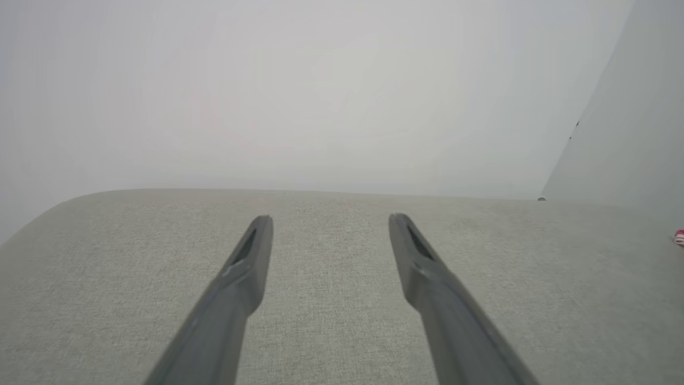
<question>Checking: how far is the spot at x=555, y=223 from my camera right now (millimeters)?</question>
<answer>447 mm</answer>
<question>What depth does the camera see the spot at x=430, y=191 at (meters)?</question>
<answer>0.70 m</answer>
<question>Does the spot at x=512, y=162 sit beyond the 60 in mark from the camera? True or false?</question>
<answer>false</answer>
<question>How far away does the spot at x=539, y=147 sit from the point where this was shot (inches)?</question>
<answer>28 in</answer>
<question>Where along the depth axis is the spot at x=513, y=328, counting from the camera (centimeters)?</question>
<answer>26 cm</answer>
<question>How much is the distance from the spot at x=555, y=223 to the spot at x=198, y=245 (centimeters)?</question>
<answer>50 cm</answer>
